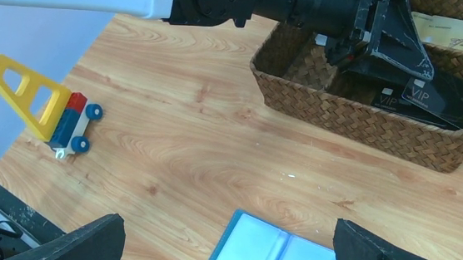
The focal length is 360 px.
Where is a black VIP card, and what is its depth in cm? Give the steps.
Location: (446, 96)
Opposite edges: (434, 114), (454, 76)
Size in pixels = √((454 - 434)² + (114 - 76)²) = 43 px
Physical size ≈ 4.7 cm
Distance from the camera = focal length · physical size / size in pixels = 360 · 4.7 / 43 = 39.3 cm
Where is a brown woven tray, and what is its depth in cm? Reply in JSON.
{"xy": [321, 96], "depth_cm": 39.5}
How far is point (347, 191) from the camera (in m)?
0.417
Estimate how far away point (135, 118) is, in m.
0.584
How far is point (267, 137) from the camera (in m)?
0.485
